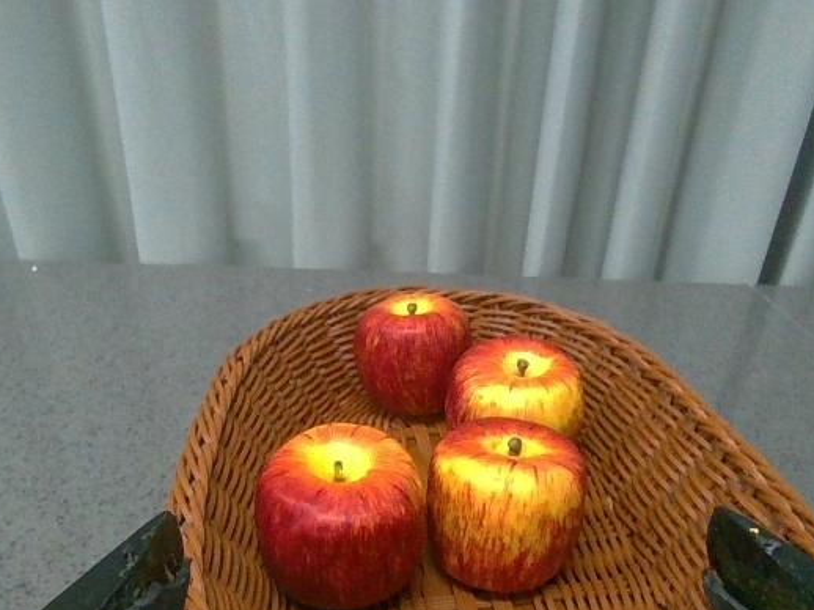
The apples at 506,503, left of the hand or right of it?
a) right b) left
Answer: a
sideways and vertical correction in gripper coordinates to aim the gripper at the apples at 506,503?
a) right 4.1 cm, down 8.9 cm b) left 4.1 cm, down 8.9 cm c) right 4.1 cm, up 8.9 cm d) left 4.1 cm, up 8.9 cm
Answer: a
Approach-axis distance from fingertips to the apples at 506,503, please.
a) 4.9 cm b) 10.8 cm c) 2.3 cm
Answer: b
